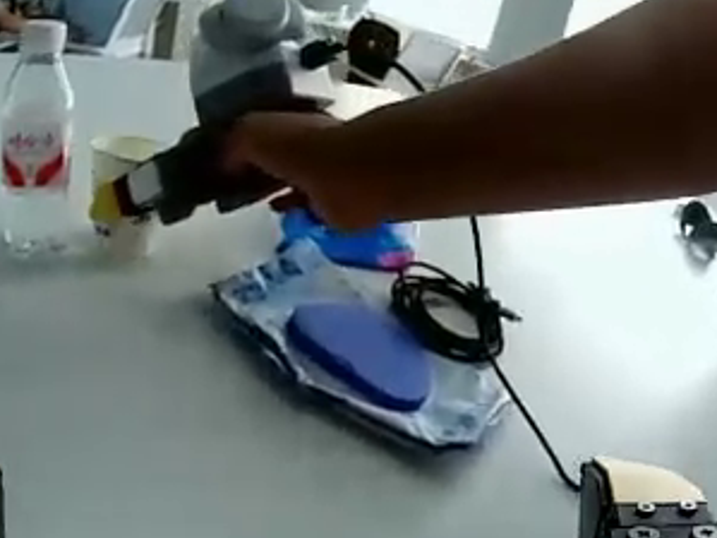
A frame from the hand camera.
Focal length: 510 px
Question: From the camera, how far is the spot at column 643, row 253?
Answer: about 31.6 in

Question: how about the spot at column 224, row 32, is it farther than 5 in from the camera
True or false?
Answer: true

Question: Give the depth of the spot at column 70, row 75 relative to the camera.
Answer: about 29.5 in

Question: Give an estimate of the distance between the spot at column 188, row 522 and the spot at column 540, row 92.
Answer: about 9.7 in

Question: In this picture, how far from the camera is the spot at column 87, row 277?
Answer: about 13.2 in

